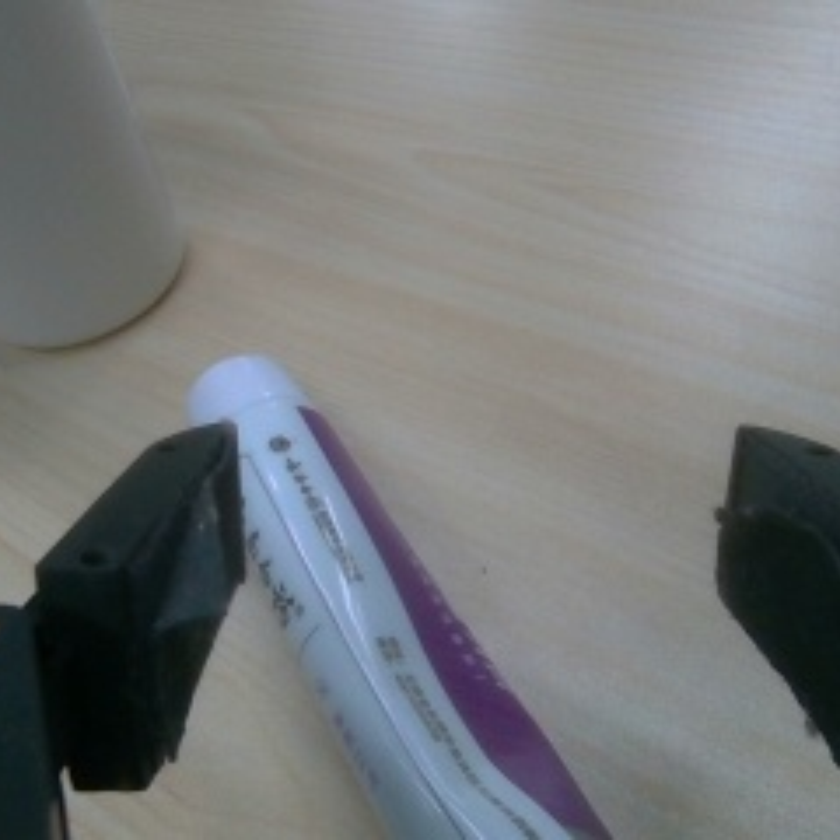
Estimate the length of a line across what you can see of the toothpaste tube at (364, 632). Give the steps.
True size ≈ 2.8 cm
Opposite edges: (305, 674), (431, 586)
Size in the image = sqrt((431 - 305)^2 + (674 - 586)^2) = 154 px
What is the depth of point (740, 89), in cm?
27.1
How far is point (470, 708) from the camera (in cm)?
12.0
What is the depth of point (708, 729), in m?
0.14
